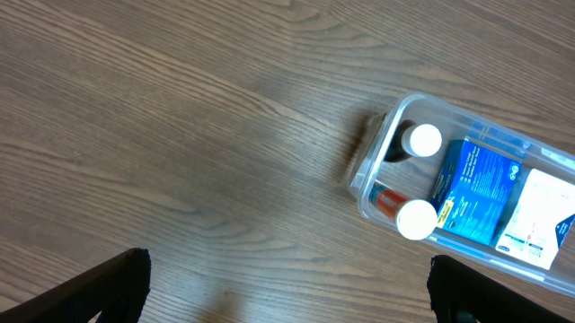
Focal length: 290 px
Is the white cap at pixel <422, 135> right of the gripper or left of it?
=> Right
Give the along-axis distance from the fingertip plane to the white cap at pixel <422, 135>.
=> 17.4 cm
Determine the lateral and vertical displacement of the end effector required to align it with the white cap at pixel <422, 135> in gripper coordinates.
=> 12.0 cm right, 2.0 cm down
